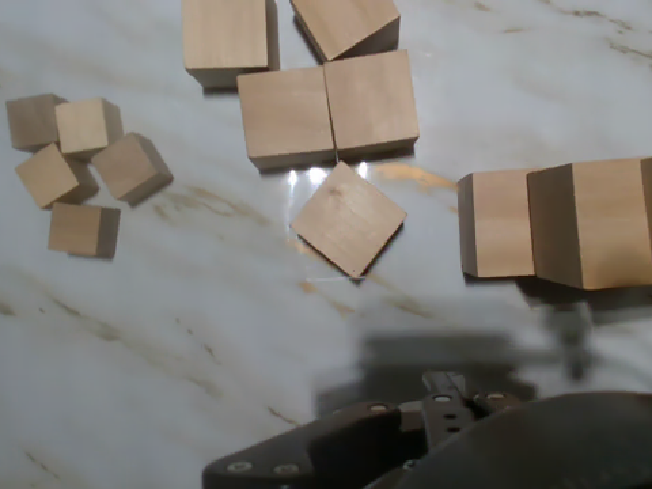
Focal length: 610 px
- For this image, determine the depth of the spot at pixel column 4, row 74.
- 15.7in
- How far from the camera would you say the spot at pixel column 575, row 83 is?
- 14.9in
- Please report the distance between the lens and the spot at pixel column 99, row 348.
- 15.7in
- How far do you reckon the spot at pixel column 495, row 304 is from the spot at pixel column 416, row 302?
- 1.9in
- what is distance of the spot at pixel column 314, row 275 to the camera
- 15.4in
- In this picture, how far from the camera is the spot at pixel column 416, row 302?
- 15.3in
